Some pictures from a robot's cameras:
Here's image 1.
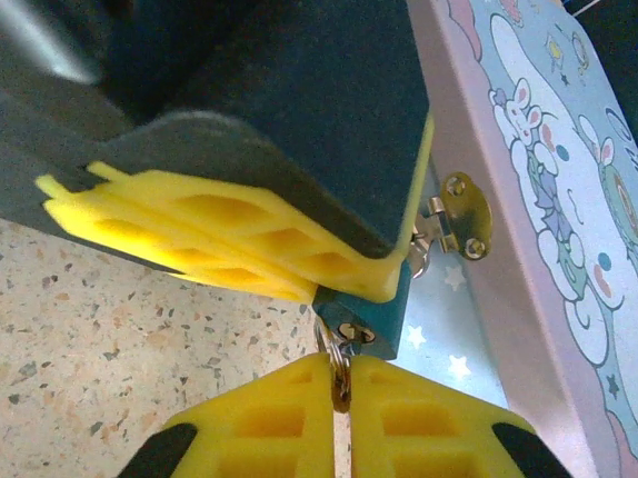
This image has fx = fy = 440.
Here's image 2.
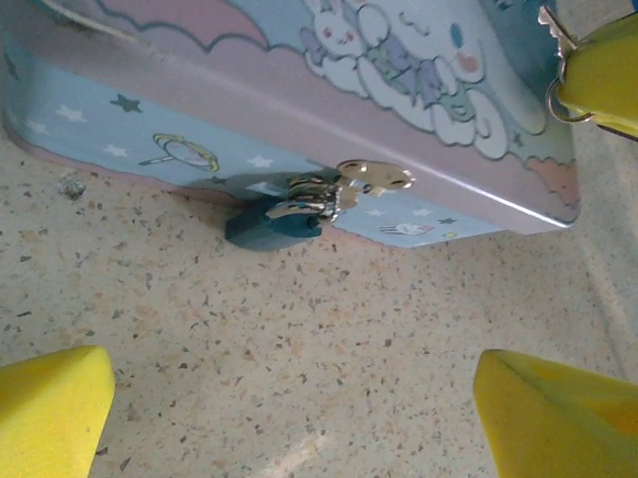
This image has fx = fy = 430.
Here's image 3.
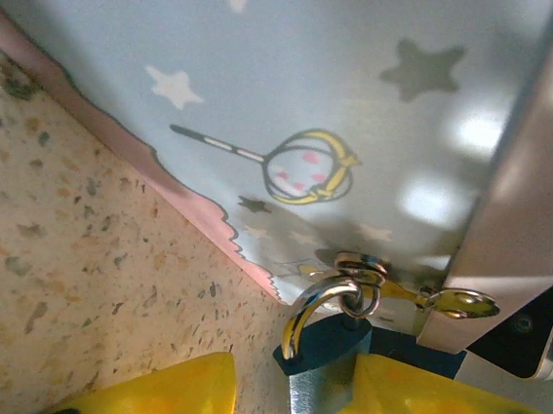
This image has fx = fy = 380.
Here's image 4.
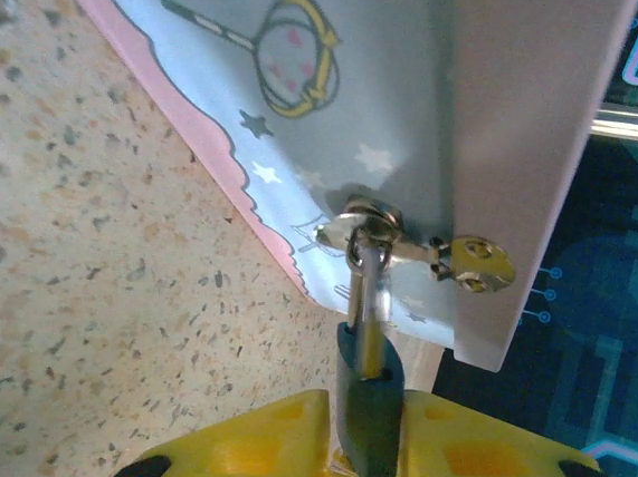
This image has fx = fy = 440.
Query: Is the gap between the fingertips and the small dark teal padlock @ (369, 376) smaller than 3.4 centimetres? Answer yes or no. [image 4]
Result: yes
